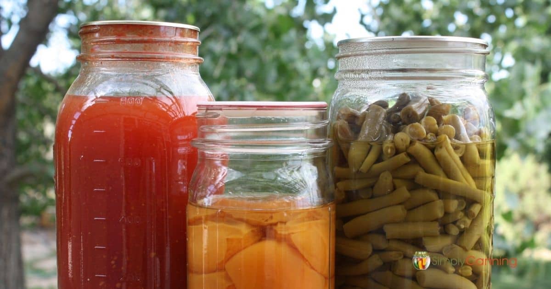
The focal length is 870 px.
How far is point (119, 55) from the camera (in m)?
0.537
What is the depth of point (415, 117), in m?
0.497
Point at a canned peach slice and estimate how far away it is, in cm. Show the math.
Pixel: (218, 244)
Edges: (189, 257), (256, 227)
Apparent size = sqrt((256 - 189)**2 + (257 - 227)**2) = 73 px
True size ~ 4.1 cm
Depth = focal length * true size / apparent size = 870 * 4.1 / 73 = 48.9 cm
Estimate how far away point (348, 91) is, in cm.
54.2
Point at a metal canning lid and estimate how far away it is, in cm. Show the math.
Pixel: (411, 46)
Edges: (338, 47), (487, 44)
Apparent size = sqrt((487 - 338)**2 + (47 - 44)**2) = 149 px
True size ~ 8.7 cm
Depth = focal length * true size / apparent size = 870 * 8.7 / 149 = 50.8 cm
